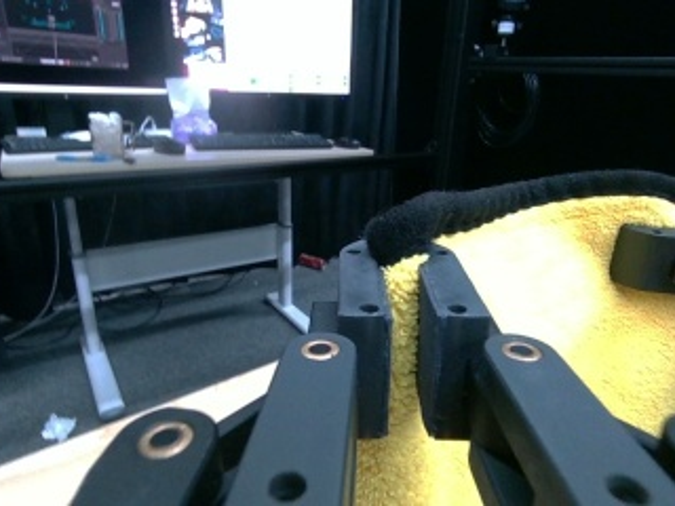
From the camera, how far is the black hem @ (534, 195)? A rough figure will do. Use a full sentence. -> In camera coordinates, the black hem @ (534, 195) has a depth of 0.16 m.
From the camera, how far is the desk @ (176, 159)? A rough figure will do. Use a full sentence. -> In camera coordinates, the desk @ (176, 159) has a depth of 1.21 m.
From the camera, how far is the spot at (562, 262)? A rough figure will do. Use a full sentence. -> In camera coordinates, the spot at (562, 262) has a depth of 0.16 m.
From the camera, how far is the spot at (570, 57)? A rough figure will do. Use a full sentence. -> In camera coordinates, the spot at (570, 57) has a depth of 1.12 m.
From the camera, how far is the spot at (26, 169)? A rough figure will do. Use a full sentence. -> In camera coordinates, the spot at (26, 169) has a depth of 1.02 m.
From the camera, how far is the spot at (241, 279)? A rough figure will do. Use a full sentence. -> In camera coordinates, the spot at (241, 279) has a depth of 2.23 m.
